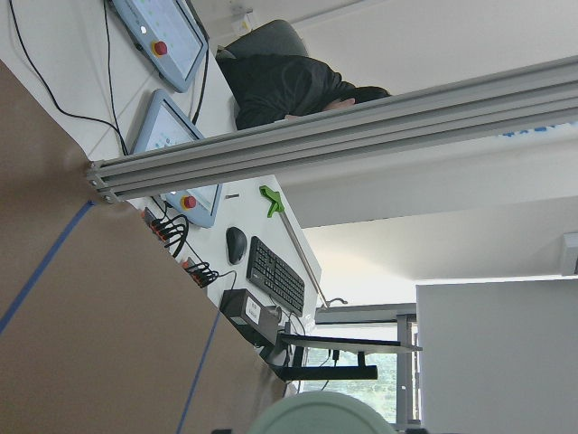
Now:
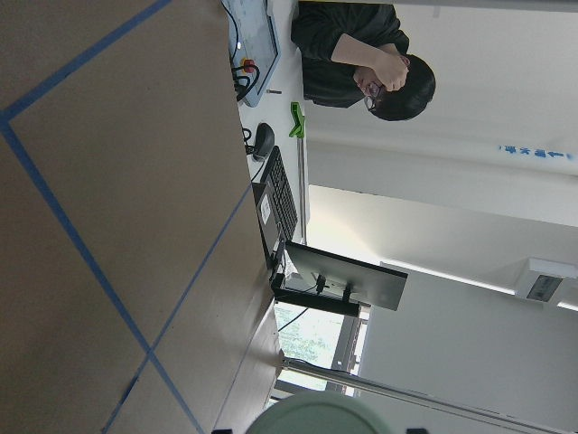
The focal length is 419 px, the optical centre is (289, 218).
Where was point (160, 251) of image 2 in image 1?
out of view
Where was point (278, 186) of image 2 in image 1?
[268, 271]
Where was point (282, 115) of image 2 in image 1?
[251, 207]
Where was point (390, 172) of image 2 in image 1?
[394, 191]
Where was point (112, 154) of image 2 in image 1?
[44, 398]
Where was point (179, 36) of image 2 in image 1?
[84, 257]
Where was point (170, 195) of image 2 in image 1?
[122, 386]
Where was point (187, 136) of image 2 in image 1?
[124, 327]
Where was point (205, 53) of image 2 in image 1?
[120, 247]
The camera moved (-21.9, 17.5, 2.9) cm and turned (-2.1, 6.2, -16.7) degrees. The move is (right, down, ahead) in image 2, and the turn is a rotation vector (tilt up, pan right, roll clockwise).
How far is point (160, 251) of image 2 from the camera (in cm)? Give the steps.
Same point in image 1: out of view, so can't triangulate
Depth by eye ~ 59.3 cm
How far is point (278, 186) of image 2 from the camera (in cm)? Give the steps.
Same point in image 1: (268, 271)
Lens distortion: small
With the camera's turn undone = (268, 271) rotated by (2.1, -6.2, 16.7) degrees = (211, 241)
Disparity in x = 211 - 278 = -67 px
Pixels from centre = 211 - 289 = -78 px
Depth = (focal length * move right - pixels from centre * move ahead) / disparity = (419 * (-21.9) - (-78) * 2.9) / (-67) = (-9176.1 - (-226.2)) / (-67) = -8949.9 / (-67) = 133.6 cm
